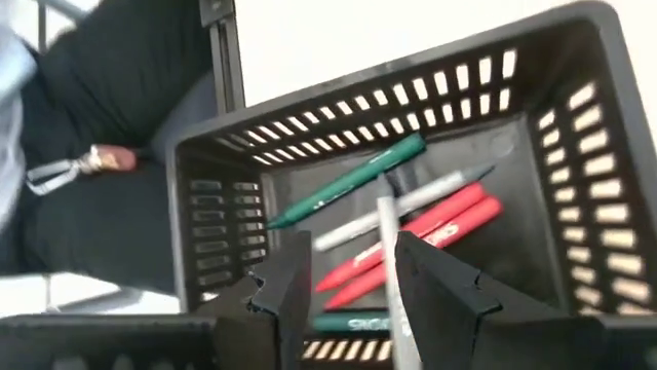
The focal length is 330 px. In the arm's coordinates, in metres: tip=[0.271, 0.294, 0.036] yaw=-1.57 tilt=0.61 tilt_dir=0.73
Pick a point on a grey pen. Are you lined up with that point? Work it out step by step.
Grey pen: pixel (386, 221)
Going straight down, the gripper lands at: (387, 237)
Error right in the image ≈ 0.000 m
Error up in the image ≈ 0.007 m
Image right, in the arm's axes = (cos(yaw), sin(yaw)) = (cos(-1.57), sin(-1.57)) = (0.001, -1.000)
Image up, in the arm's axes = (-sin(yaw), cos(yaw)) = (1.000, 0.001)
Move = error right × image right + error up × image up = 0.000 × (0.001, -1.000) + 0.007 × (1.000, 0.001) = (0.007, 0.000) m
Target = tip + move = (0.271, 0.294) + (0.007, 0.000) = (0.278, 0.294) m
Distance to move = √(0.007² + 0.000²) = 0.007 m
Lined up (within 0.02 m)? 0.007 < 0.02, so yes
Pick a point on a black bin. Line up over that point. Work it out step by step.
Black bin: pixel (516, 97)
Going straight down, the gripper lands at: (387, 237)
Error right in the image ≈ 0.050 m
Error up in the image ≈ 0.053 m
Image right, in the arm's axes = (cos(yaw), sin(yaw)) = (cos(-1.57), sin(-1.57)) = (0.001, -1.000)
Image up, in the arm's axes = (-sin(yaw), cos(yaw)) = (1.000, 0.001)
Move = error right × image right + error up × image up = 0.050 × (0.001, -1.000) + 0.053 × (1.000, 0.001) = (0.053, -0.050) m
Target = tip + move = (0.271, 0.294) + (0.053, -0.050) = (0.324, 0.244) m
Distance to move = √(0.053² + (-0.050)²) = 0.073 m
Lined up before moving (within 0.02 m)? 0.073 ≥ 0.02, so no
